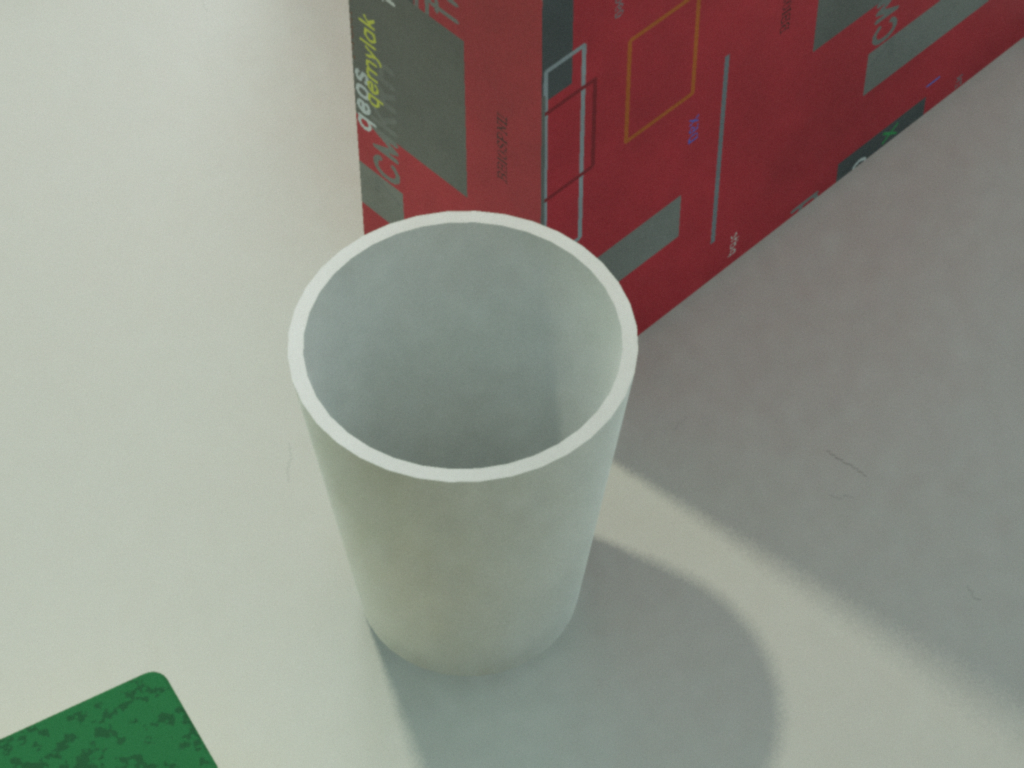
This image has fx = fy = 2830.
What is the direct line distance between the cup at <464, 391> and pixel <384, 577>? No need to be exact. Reply in plain English.

That's roughly 5 centimetres.

What is the direct line distance between pixel <368, 522> and pixel <557, 488>? No need to be exact. Reply in plain English.

That's roughly 4 centimetres.

What is the direct line distance between pixel <298, 429> and pixel <507, 452>? No need to be exact. Reply in plain English.

That's roughly 6 centimetres.

